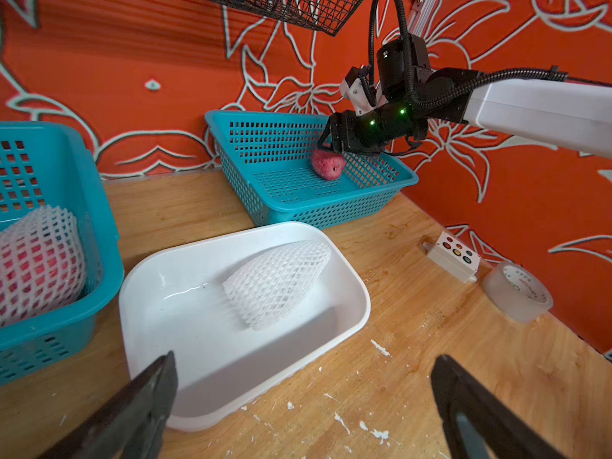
Query: how should the end effector move to reach the teal basket @ (7, 168), relative to itself
Measure in cm.
Result: 33 to the left; 1 up; 22 forward
Query: Give the lateral move that would center the gripper on the white tray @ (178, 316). Measure in cm.
Result: 14 to the left
Query: Question for the scene: gripper goes 30 centimeters ahead in its facing direction — is the white tray still beyond it? True or false?
Result: False.
